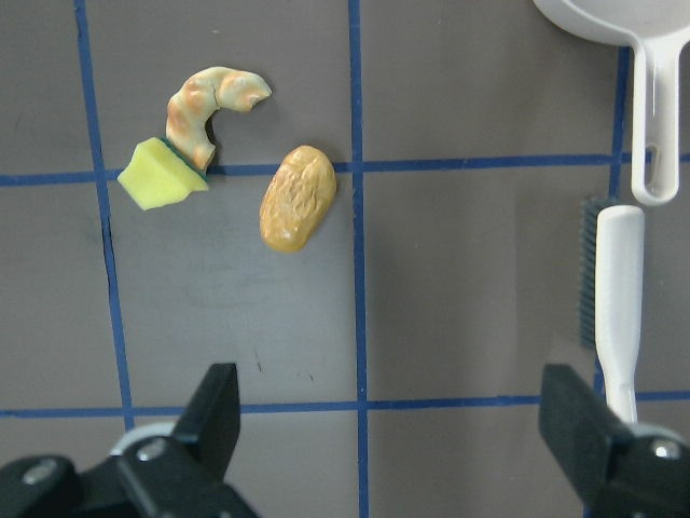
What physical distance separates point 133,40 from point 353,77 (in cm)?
19.7

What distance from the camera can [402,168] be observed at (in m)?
0.46

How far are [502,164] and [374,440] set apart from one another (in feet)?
0.97

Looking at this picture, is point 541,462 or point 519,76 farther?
point 541,462

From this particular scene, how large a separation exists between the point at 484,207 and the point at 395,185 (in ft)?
0.28

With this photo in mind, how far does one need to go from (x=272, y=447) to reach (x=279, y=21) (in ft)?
1.31

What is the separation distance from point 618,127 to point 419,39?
0.20m

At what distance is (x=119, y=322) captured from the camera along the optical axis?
1.578 ft

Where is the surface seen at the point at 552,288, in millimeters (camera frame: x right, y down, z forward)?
(195, 30, 478)

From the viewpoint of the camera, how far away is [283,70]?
0.44 m

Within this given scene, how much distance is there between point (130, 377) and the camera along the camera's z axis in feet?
1.60

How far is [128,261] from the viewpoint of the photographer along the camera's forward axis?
1.552ft

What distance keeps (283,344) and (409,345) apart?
0.12m

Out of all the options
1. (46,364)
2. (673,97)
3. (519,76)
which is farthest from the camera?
(46,364)

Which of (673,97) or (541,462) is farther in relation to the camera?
(541,462)

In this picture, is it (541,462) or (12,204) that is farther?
(541,462)

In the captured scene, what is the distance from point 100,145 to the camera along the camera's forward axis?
0.46 meters

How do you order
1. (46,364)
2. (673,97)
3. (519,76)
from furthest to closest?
(46,364)
(519,76)
(673,97)

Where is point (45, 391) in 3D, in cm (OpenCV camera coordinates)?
(-29.9, 13.1, 48.9)

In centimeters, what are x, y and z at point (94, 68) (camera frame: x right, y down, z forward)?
(-22.8, -16.9, 44.4)

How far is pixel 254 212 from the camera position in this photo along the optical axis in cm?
46.7

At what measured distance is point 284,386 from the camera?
1.606ft

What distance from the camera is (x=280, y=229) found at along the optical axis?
415 mm
